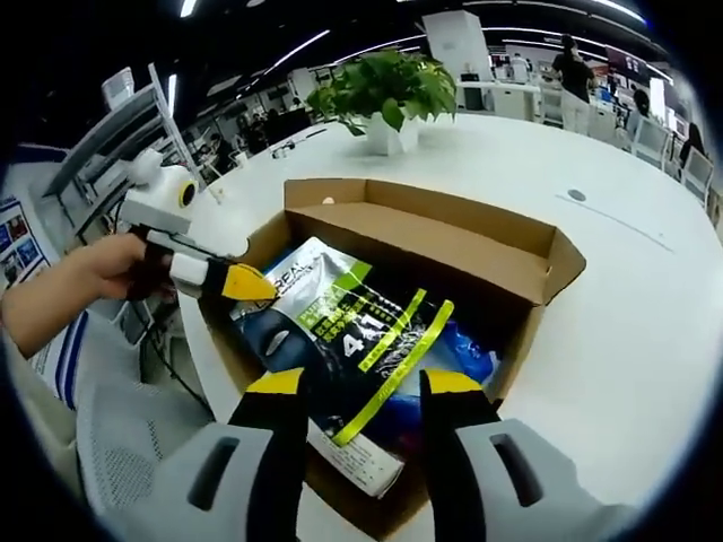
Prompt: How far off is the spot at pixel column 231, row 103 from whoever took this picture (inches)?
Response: 169.5

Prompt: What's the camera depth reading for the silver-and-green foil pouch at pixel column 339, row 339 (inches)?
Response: 6.3

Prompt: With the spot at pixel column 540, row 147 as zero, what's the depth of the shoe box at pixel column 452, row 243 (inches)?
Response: -9.1

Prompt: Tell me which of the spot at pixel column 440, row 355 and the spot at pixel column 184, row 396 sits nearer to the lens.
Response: spot at pixel column 440, row 355

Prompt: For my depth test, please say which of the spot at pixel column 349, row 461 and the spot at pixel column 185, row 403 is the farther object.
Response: spot at pixel column 185, row 403

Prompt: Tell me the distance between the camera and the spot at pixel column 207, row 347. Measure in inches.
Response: 10.9

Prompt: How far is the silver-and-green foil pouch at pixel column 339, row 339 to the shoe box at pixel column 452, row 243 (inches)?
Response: 5.3

